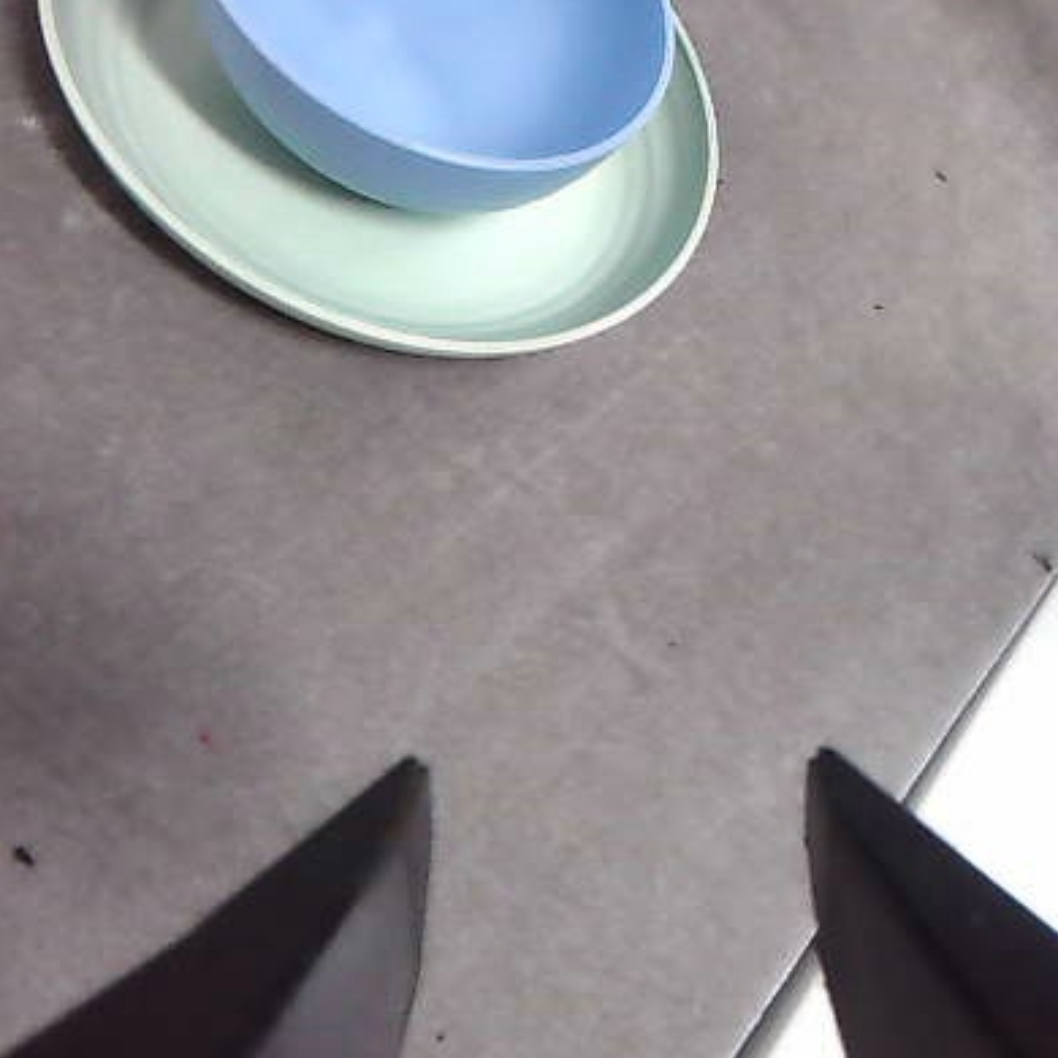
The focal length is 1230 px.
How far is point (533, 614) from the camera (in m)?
0.33
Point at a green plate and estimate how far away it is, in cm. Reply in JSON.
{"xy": [543, 275], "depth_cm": 37.5}
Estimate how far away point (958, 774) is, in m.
0.37
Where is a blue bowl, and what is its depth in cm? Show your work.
Position in the image: (443, 20)
Edge pixels: (207, 27), (671, 27)
Span in the image = 671 − 207 = 464 px
True span ≈ 13.5 cm
Distance from the camera = focal length × true span / span in the image = 1230 × 13.5 / 464 = 35.8 cm
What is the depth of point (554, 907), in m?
0.30
